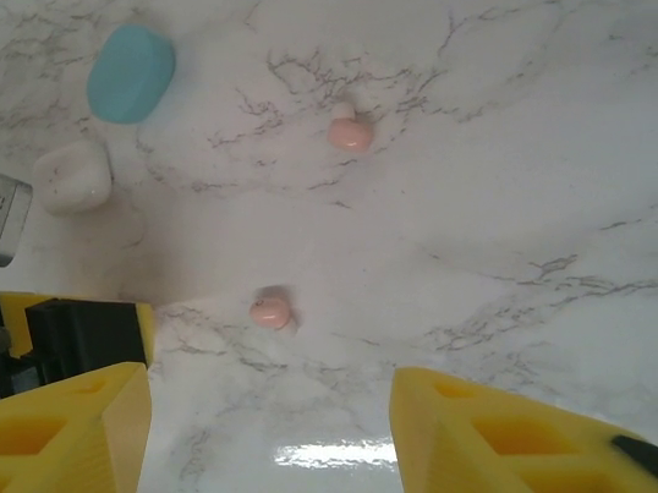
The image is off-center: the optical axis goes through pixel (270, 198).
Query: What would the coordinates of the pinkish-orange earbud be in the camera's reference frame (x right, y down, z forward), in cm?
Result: (0.1, 5.8, 25.2)
